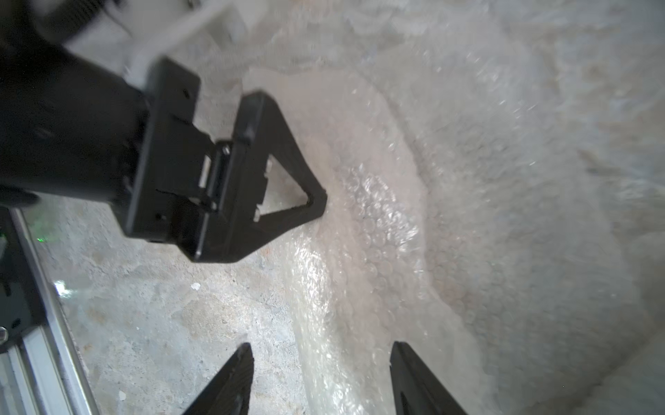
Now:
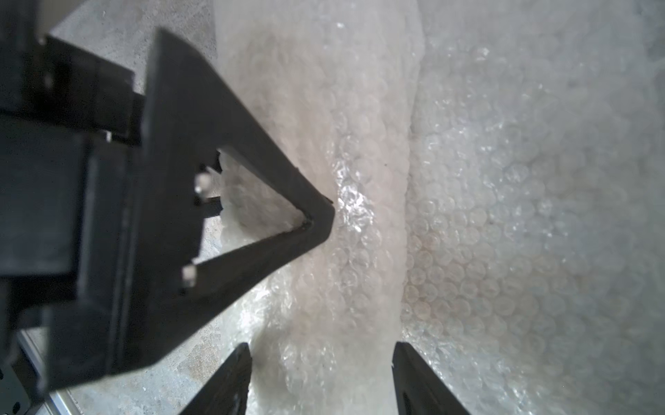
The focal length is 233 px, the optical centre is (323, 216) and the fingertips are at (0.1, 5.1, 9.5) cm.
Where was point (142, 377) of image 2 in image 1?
[138, 318]
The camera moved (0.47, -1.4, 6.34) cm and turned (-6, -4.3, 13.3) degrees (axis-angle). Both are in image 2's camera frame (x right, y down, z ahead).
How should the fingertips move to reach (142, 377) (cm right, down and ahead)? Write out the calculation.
In image 1: (138, 318)
Lens distortion: small
Without the rotation = (138, 318) rotated by (6, 4.3, -13.3) degrees = (195, 320)
Parallax in y = 320 - 377 = -57 px
Pixels from centre = 320 - 216 = 104 px
Depth = (focal length × move down - pixels from centre × move ahead) / parallax = (233 × (-1.4) - 104 × 6.34) / (-57) = (-326.2 - 659.36) / (-57) = -985.56 / (-57) = 17.3 cm
Right of the camera ≈ -13.5 cm
Down from the camera ≈ 11.1 cm
Offset = (right, down, depth) - fingertips = (-13.5, 11.1, 17.3) - (0.1, 5.1, 9.5) = (-13.6, 6.0, 7.8) cm
Is that point where the fingertips would close? no
